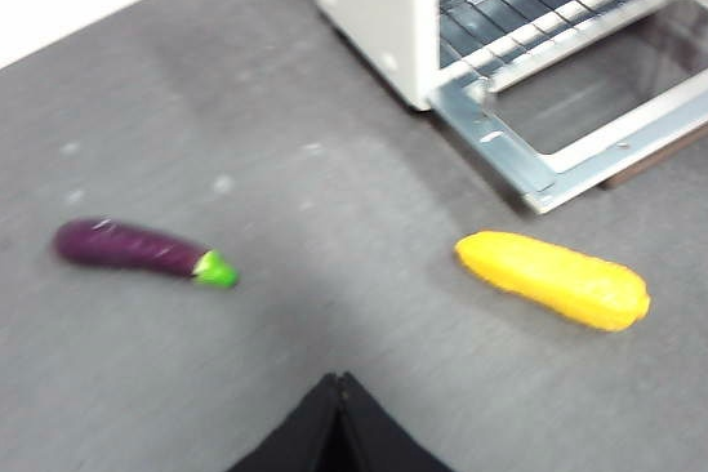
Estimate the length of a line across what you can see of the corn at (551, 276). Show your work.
Physical span ≈ 4.2 cm
Edge pixels: (543, 303), (561, 247)
Apparent span = √((561 − 543)² + (303 − 247)²) = 59 px
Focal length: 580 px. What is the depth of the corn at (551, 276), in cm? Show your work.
Depth = focal length × physical span / apparent span = 580 × 4.2 / 59 = 41.3 cm
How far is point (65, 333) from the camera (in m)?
0.495
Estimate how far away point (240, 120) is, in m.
0.593
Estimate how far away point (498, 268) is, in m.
0.423
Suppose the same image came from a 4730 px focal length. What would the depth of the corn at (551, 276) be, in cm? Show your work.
Depth = focal length × physical span / apparent span = 4730 × 4.2 / 59 = 336.7 cm
